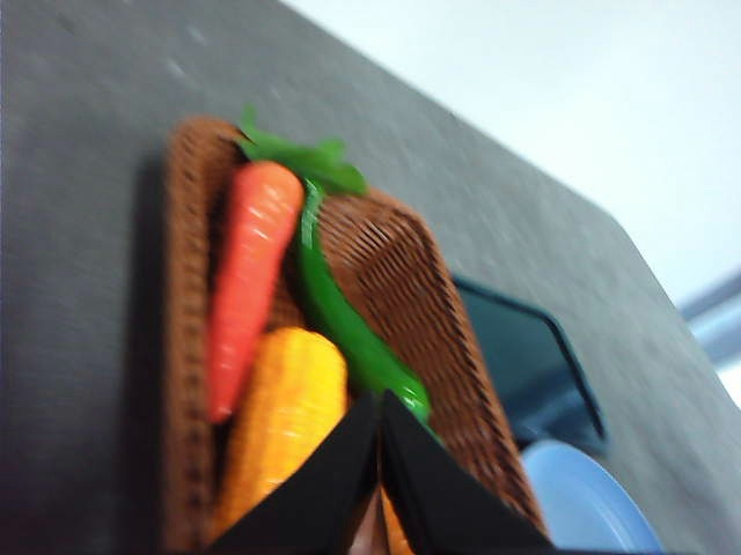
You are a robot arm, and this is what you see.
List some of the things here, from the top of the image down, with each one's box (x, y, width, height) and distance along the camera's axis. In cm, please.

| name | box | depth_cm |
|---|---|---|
| brown wicker basket | [163, 117, 381, 433] | 39.1 |
| red toy carrot | [208, 161, 95, 262] | 28.0 |
| yellow toy corn | [212, 327, 135, 212] | 22.6 |
| blue plate | [522, 441, 141, 112] | 42.6 |

